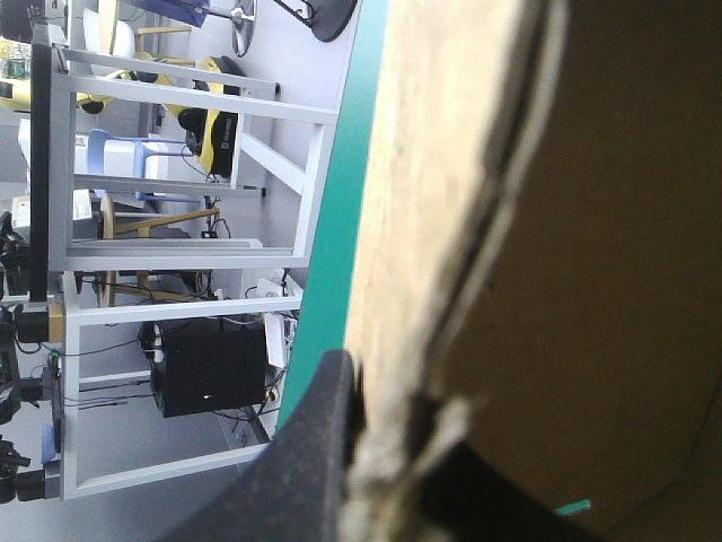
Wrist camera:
| camera depth of point 218,150 | 4.18 m |
| which farther point 316,516 vs point 235,370 | point 235,370 |
| depth to point 472,509 | 0.06 m |
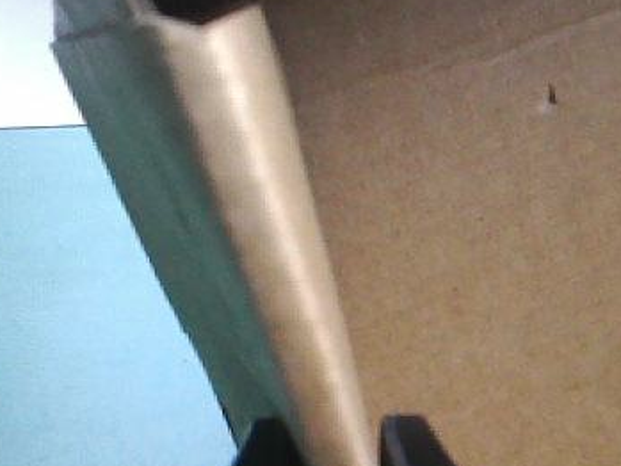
| camera depth of point 89,317 | 0.47 m |
| which farther point 98,290 vs point 189,465 | point 98,290 |
| depth to point 95,246 | 0.51 m |
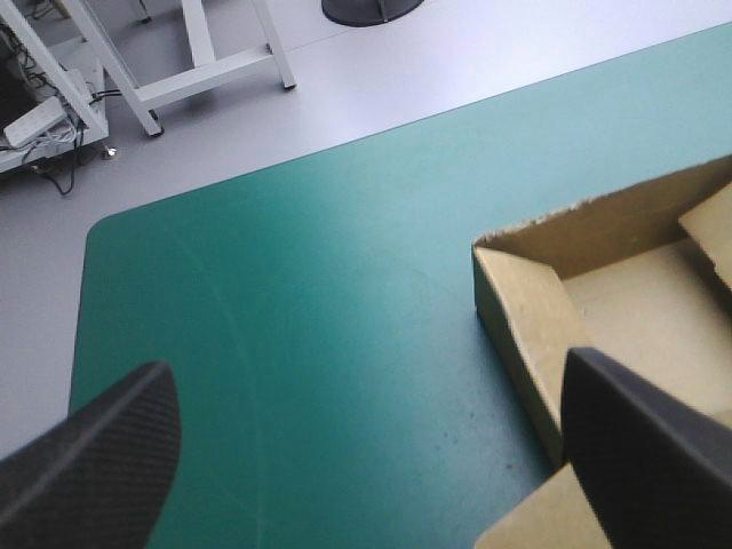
| camera depth of point 84,479 | 0.08 m |
| depth to point 164,476 | 0.11 m |
